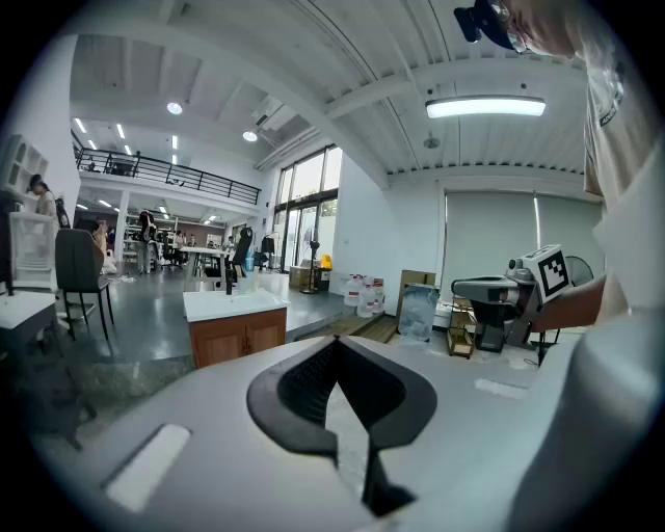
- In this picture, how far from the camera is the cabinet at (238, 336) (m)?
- The camera is 0.75 m from the cabinet at (238, 336).
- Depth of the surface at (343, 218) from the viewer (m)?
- 3.70 m or so.
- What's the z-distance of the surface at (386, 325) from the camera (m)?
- The depth is 2.41 m.
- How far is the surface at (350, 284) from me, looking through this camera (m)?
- Estimated at 2.71 m.
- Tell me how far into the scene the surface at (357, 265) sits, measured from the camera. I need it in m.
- I'd say 3.42 m.
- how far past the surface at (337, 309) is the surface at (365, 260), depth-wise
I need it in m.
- The surface at (365, 260) sits 0.85 m further back.
